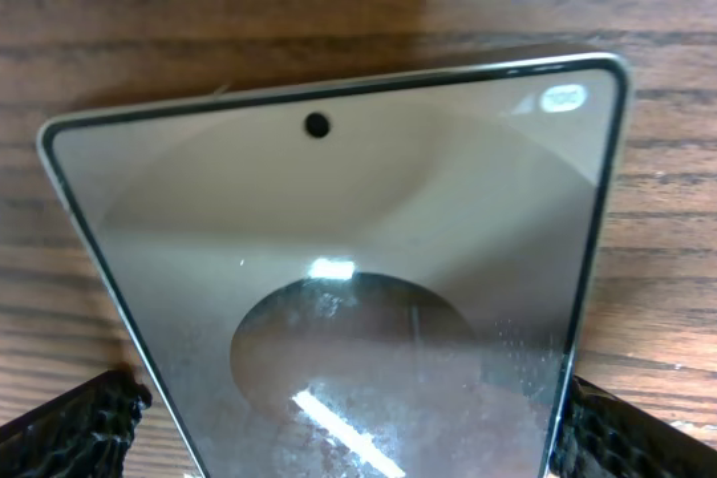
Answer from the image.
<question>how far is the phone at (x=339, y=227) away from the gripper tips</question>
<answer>I'd put it at 0.044 m.</answer>
